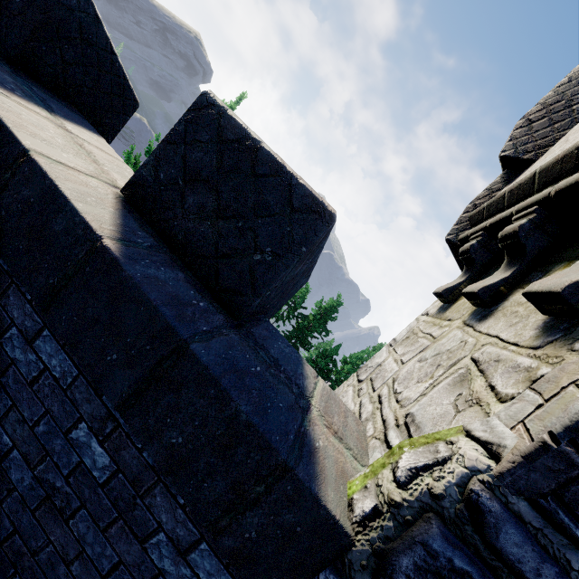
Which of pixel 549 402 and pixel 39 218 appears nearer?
pixel 549 402

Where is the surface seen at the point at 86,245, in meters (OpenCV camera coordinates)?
(-1.04, -0.22, 1.48)

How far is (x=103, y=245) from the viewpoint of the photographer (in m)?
1.46

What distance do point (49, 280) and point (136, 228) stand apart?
0.57m

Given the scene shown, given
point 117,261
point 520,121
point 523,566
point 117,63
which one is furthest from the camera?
point 520,121

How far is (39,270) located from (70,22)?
8.37 feet

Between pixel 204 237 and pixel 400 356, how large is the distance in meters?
2.45

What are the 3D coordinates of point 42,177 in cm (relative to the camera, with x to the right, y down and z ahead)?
(-132, -60, 154)

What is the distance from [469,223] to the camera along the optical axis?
4180 mm

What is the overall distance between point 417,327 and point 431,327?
40 cm

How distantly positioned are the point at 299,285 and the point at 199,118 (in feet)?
5.29

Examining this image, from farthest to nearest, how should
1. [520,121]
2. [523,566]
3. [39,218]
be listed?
[520,121] > [39,218] > [523,566]

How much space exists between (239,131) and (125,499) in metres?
2.23

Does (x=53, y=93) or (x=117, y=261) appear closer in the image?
(x=117, y=261)

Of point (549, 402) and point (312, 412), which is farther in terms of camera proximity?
point (312, 412)

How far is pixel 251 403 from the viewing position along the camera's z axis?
1368 mm

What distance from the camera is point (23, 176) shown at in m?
1.57

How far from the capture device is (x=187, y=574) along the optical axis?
1.34 metres

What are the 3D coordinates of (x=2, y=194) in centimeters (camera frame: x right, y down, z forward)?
(-159, -52, 160)

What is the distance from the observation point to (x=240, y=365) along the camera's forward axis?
1.56 meters

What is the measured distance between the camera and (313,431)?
5.35ft

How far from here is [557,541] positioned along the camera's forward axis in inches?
39.6

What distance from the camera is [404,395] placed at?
231cm
